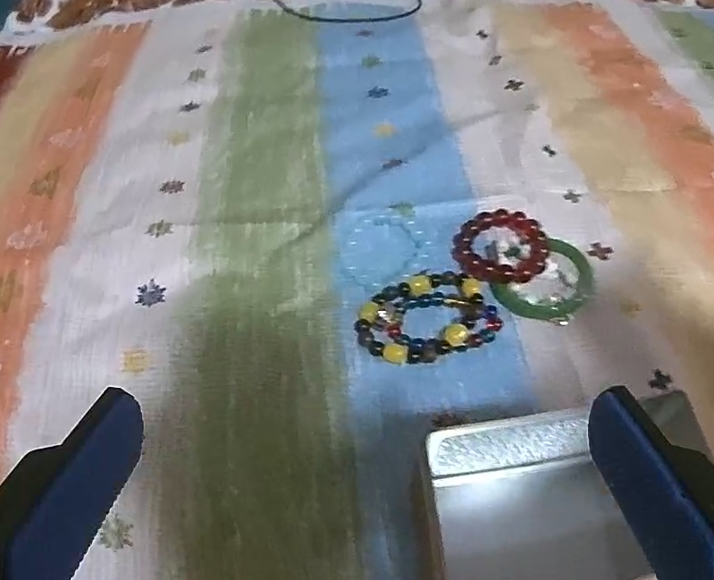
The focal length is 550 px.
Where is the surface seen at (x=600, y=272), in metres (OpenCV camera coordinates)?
(0.176, -0.011, 0.371)

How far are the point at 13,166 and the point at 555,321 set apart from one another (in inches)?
19.93

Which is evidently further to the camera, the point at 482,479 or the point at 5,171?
the point at 5,171

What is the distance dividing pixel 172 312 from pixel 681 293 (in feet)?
1.192

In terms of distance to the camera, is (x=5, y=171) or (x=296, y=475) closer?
(x=296, y=475)

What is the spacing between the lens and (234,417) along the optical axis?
0.308 meters

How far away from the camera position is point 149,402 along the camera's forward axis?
31.3 centimetres

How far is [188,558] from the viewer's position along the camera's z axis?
253 mm

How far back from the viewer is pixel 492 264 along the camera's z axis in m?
0.379

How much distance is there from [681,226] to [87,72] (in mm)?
648

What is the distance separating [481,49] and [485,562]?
1.713ft

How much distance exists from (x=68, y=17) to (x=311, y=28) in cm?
38.8

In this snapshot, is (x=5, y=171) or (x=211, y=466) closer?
(x=211, y=466)

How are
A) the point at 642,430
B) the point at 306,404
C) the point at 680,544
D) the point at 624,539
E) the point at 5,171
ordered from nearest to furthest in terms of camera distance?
the point at 680,544 → the point at 642,430 → the point at 624,539 → the point at 306,404 → the point at 5,171

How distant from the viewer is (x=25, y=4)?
2.208ft

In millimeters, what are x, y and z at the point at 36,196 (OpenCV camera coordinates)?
(-291, -79, 431)

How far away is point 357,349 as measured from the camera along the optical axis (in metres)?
0.341

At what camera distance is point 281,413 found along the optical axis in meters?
0.312

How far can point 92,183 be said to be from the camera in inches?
17.31

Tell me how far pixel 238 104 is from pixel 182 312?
24.7 cm

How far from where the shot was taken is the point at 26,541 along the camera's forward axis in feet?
0.213

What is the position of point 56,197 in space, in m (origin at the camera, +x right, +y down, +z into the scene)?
(-0.266, -0.076, 0.429)

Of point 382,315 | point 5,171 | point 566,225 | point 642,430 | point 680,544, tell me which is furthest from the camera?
point 5,171
